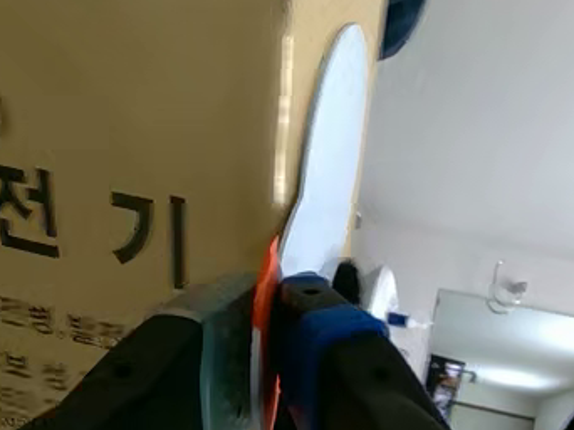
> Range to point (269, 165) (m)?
0.115
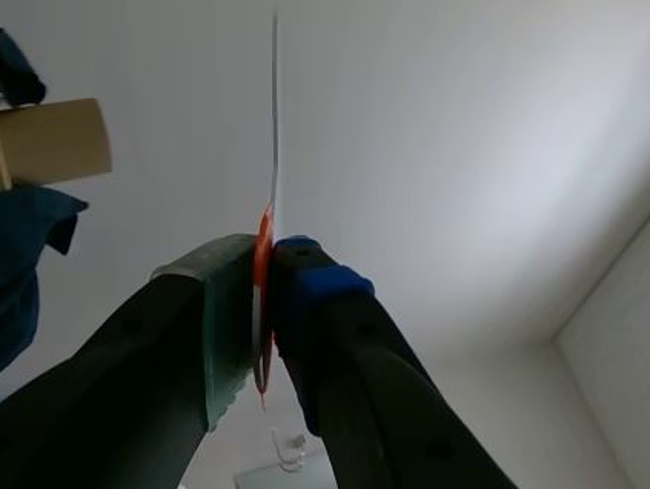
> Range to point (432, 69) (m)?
1.197
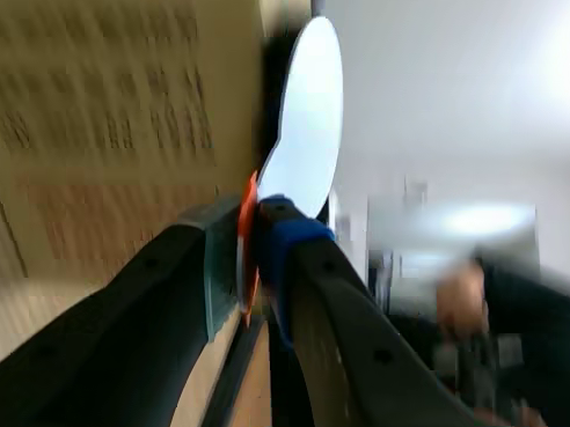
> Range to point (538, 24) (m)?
1.289
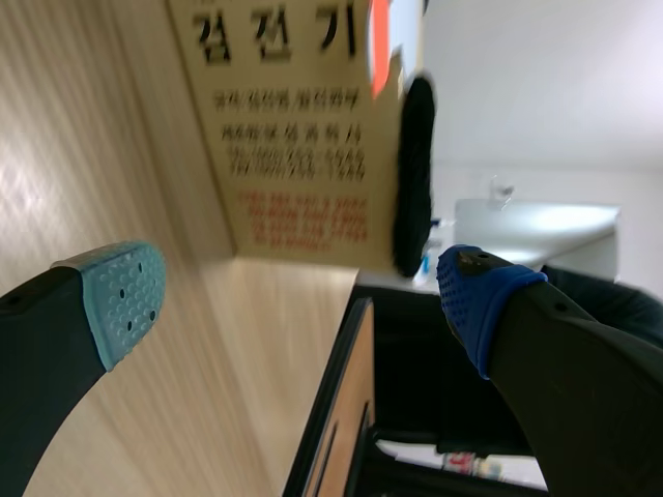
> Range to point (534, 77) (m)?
1.556
